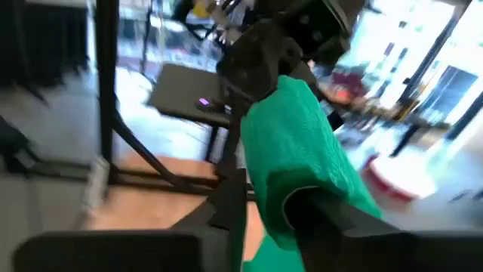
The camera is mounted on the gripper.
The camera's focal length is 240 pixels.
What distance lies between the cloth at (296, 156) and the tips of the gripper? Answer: 27 mm
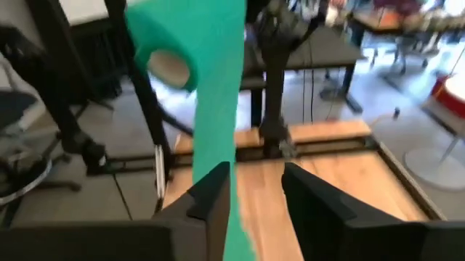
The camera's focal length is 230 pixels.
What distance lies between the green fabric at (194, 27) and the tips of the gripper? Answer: 79 mm
